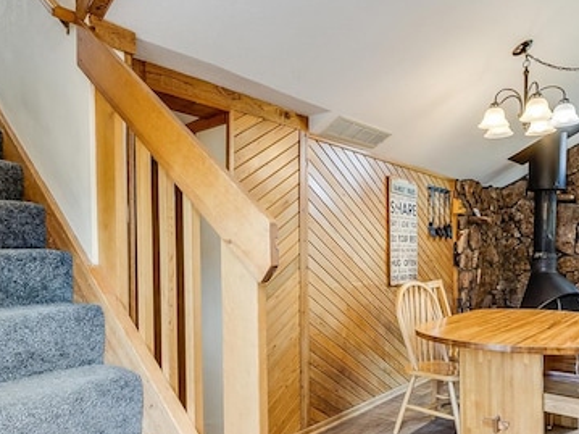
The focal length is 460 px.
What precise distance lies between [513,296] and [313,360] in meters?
3.86

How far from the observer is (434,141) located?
13.1ft

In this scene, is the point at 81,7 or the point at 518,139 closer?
the point at 81,7

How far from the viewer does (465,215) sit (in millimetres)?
5157

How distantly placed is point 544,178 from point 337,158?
247cm

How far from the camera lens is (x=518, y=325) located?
2.86 metres

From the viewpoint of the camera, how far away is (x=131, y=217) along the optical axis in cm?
192

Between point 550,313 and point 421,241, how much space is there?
4.51ft

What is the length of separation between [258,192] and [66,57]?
49.6 inches

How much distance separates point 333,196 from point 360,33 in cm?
119

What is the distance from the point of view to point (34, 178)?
6.69ft

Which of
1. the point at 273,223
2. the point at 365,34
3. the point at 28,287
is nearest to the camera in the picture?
the point at 273,223

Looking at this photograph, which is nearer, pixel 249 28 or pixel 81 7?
pixel 81 7

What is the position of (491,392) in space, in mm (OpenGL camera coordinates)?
(1103, -970, -2483)

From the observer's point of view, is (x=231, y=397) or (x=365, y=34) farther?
(x=365, y=34)

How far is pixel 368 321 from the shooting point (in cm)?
360

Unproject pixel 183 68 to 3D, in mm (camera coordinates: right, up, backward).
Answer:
(-541, 743, -2351)

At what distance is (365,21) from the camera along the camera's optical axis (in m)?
2.40

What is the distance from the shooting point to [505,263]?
5825 millimetres

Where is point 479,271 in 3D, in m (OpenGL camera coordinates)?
(2.24, -0.66, -5.43)

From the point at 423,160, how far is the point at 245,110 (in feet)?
6.99

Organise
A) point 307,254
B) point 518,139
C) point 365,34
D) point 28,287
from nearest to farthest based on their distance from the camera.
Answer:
point 28,287, point 365,34, point 307,254, point 518,139

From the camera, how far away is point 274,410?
2.72 m
